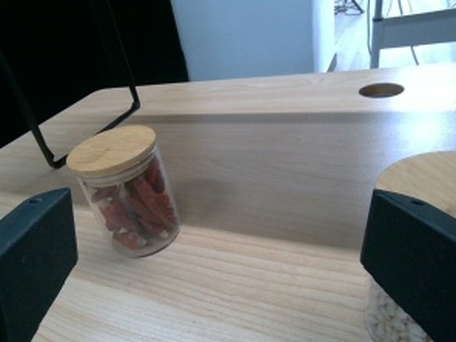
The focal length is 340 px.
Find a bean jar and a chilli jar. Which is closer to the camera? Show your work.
Bean jar: pixel (455, 185), depth: about 13.1 cm
Chilli jar: pixel (128, 191), depth: about 23.8 cm
Compare the depths: 13.1 < 23.8
Closer: bean jar
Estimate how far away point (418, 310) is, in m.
0.081
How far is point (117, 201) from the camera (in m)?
0.241
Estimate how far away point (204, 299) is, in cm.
21.8
